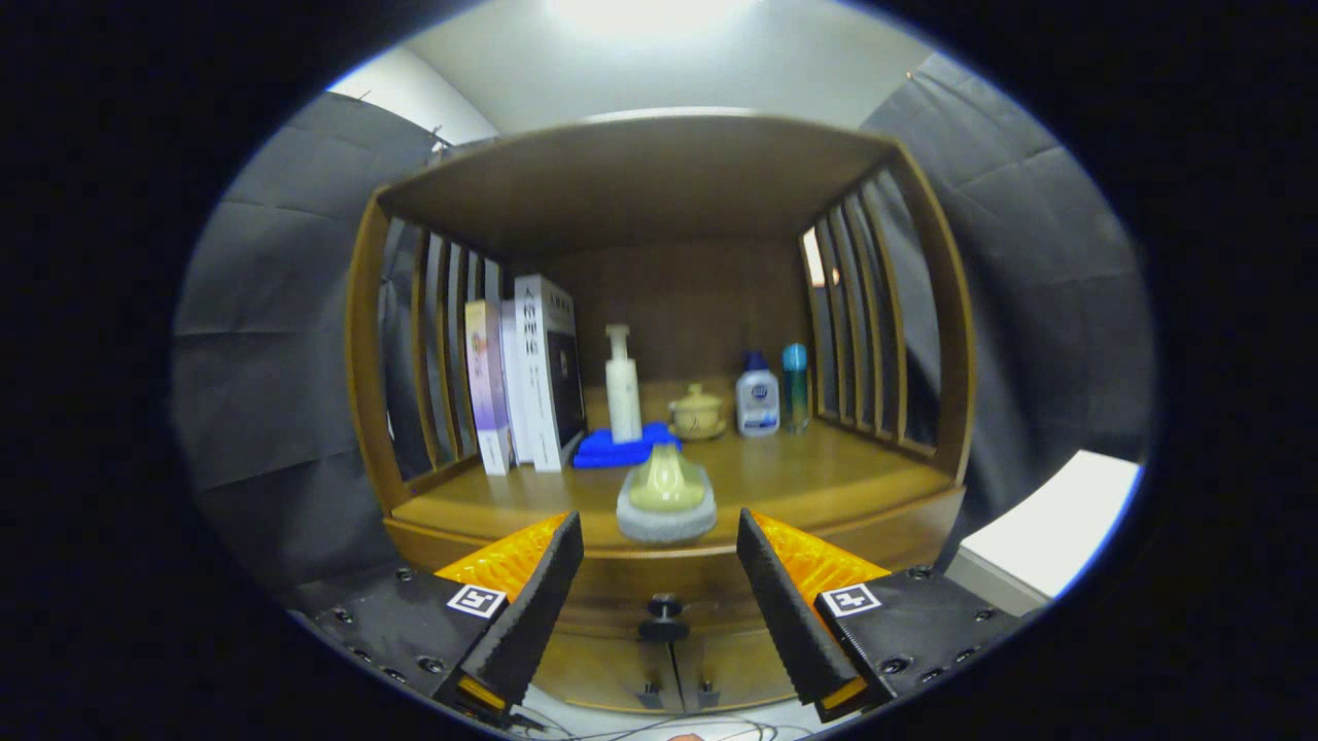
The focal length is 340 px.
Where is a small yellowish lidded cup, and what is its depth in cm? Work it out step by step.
Location: (697, 412)
Edge pixels: (668, 415), (724, 408)
Apparent span = sqrt((724 - 668)**2 + (415 - 408)**2) = 56 px
True span ~ 8.1 cm
Depth = focal length * true span / apparent span = 340 * 8.1 / 56 = 49.2 cm
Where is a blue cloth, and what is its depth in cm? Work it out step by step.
Location: (608, 450)
Edge pixels: (575, 452), (677, 439)
Apparent span = sqrt((677 - 575)**2 + (452 - 439)**2) = 103 px
True span ~ 12.7 cm
Depth = focal length * true span / apparent span = 340 * 12.7 / 103 = 41.9 cm
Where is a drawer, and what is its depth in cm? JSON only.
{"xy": [659, 587], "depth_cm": 19.5}
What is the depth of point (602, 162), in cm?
27.4
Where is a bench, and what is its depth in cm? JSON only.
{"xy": [824, 484], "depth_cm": 27.7}
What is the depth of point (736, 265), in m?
0.547
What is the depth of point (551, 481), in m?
0.343
